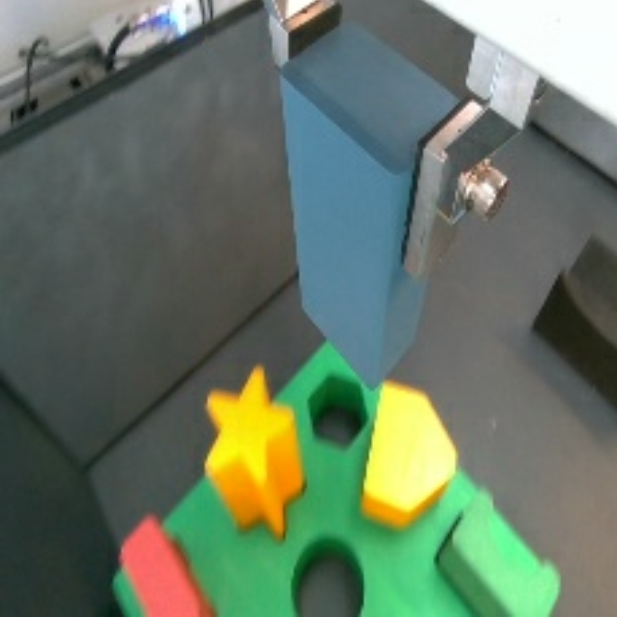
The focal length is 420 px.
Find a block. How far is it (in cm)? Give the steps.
Location: (413, 459)
Opposite edges: (370, 450), (457, 467)
Size in pixels = sqrt((457 - 370)^2 + (467 - 450)^2) = 89 px
Actual size ≈ 6.1 cm
Distance = focal length * actual size / size in pixels = 420 * 6.1 / 89 = 28.8 cm
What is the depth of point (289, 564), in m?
0.307
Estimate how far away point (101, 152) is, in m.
0.376
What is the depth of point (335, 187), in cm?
13.7
